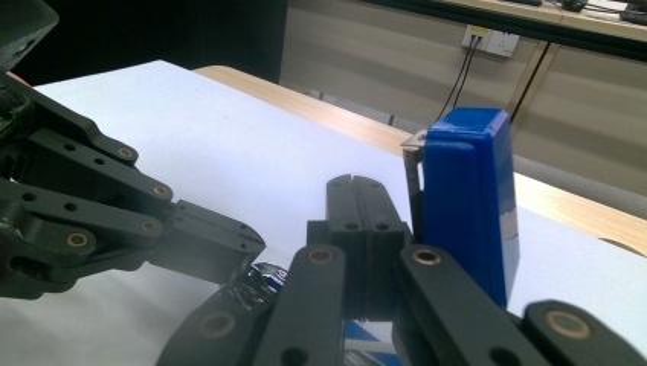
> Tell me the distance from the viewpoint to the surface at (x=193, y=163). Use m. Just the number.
0.266
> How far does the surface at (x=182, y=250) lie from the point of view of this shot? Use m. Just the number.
0.127
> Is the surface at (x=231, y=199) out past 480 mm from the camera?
No
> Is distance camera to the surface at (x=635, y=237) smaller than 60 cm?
Yes
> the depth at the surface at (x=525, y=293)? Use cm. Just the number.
19.8
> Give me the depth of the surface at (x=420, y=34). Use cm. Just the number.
123.6
